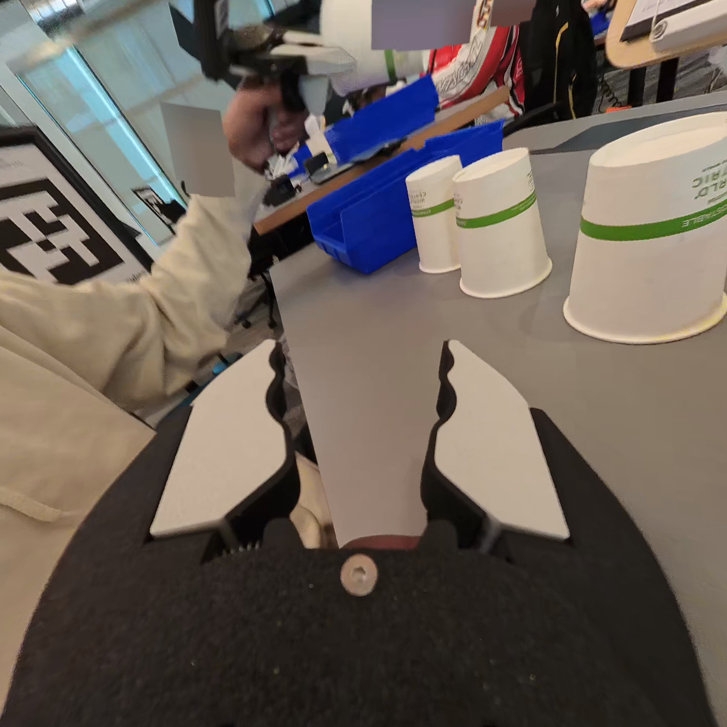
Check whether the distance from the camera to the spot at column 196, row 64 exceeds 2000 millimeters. Yes
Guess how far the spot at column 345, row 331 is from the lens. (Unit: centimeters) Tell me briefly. Along the camera's viewing axis, the spot at column 345, row 331 is 37.8 centimeters out.
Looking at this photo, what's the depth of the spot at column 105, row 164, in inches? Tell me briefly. From the lens, the spot at column 105, row 164 is about 155.0 inches away.
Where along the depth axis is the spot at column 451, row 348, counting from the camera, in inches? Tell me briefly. The z-distance from the camera to the spot at column 451, row 348 is 4.6 inches.
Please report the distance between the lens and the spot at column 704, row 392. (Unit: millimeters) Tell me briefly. The spot at column 704, row 392 is at a depth of 167 millimeters.
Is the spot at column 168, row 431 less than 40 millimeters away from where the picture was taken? No
